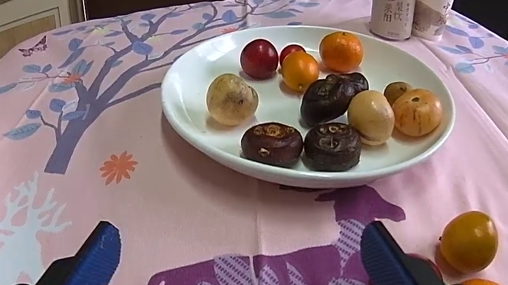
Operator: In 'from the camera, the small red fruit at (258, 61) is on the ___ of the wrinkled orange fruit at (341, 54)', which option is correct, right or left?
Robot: Left
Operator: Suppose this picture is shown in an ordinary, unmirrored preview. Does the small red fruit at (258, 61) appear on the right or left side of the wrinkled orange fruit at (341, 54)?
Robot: Left
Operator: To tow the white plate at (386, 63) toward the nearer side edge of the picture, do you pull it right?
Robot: Yes
